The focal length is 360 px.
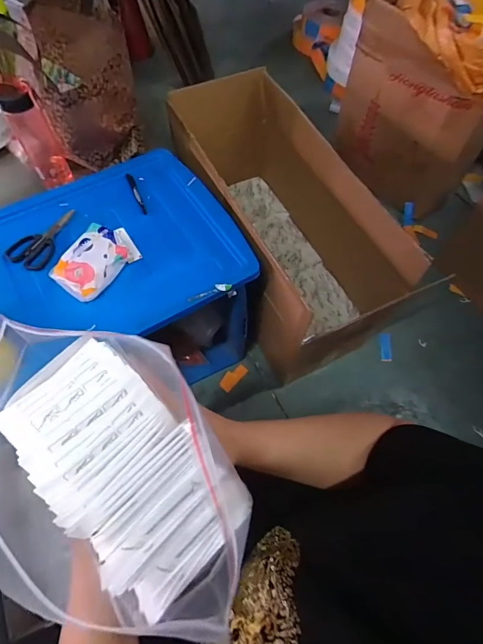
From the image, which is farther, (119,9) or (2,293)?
(119,9)

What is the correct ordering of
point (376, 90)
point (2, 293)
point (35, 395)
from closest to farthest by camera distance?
point (35, 395) < point (2, 293) < point (376, 90)

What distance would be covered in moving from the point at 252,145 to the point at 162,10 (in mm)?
857

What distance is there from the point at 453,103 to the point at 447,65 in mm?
121

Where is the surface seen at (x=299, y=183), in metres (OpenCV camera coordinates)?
(0.190, -0.451, 1.162)

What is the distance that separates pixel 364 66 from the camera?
123.1 centimetres

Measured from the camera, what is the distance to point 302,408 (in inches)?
41.24

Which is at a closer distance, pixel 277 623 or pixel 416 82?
pixel 277 623

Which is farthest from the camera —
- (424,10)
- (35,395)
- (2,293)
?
(424,10)

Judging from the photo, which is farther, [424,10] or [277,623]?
[424,10]

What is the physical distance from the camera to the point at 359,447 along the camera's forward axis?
1.278ft

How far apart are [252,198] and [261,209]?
0.07 metres

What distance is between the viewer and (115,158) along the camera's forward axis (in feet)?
2.85

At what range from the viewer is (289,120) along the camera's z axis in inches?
41.79

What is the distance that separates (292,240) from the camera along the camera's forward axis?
1213 mm

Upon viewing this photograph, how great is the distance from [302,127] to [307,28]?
1.52m

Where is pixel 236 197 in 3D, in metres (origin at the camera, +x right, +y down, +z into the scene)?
(-0.018, -0.448, 1.285)

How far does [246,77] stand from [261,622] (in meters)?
1.29

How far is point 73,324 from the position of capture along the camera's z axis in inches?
26.16

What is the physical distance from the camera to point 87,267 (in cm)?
65.2

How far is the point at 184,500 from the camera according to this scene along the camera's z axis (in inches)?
9.24

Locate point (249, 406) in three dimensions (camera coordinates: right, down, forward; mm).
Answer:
(24, 255, 1071)

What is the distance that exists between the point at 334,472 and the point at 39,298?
0.61 meters
